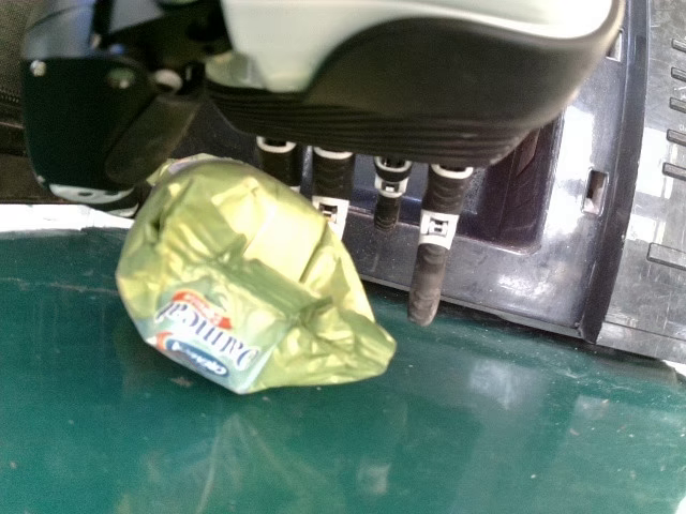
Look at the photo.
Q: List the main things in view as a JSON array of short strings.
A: ["robotic hand", "shiny yellow-green packet", "green surface", "black plastic bin or crate"]
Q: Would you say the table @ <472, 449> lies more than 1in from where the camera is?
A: Yes.
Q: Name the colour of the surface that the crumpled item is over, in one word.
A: Green
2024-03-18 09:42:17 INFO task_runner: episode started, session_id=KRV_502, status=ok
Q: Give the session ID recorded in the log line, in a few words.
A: KRV_502
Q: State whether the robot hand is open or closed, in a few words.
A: Open, with fingers extended
